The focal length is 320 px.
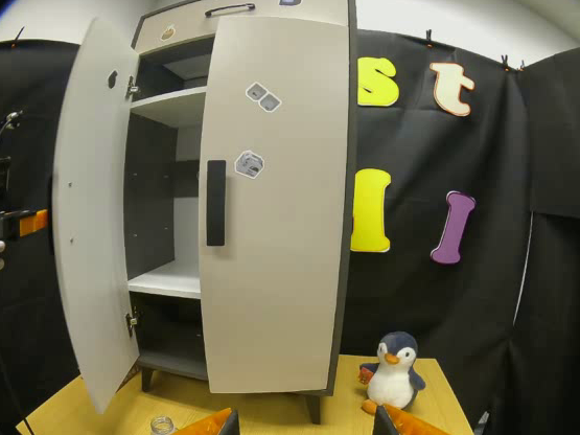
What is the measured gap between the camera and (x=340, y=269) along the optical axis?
54.3cm

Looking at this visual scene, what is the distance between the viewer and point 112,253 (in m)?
0.60

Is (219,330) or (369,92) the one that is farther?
(369,92)

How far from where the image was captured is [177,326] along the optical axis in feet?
2.87

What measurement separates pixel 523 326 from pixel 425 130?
3.178 feet

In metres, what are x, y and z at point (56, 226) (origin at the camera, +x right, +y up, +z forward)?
(-0.374, 0.020, 0.405)

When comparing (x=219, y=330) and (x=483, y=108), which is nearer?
(x=219, y=330)

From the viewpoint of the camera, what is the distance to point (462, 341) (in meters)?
1.09

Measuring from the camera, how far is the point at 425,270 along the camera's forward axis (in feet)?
3.62

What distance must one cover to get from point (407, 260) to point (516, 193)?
60.1 cm

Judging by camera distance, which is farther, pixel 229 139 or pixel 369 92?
pixel 369 92

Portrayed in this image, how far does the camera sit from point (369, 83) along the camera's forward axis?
1.08 m

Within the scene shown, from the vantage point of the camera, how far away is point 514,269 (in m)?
1.04

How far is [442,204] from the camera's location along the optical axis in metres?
1.08

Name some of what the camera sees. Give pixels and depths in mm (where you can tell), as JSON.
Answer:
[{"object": "small clear bottle", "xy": [161, 426]}, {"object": "toy penguin", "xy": [396, 375], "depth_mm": 616}]

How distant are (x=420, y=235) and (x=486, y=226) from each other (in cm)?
29.5

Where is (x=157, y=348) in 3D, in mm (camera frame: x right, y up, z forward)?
(-372, -383, 741)

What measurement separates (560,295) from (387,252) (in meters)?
0.71
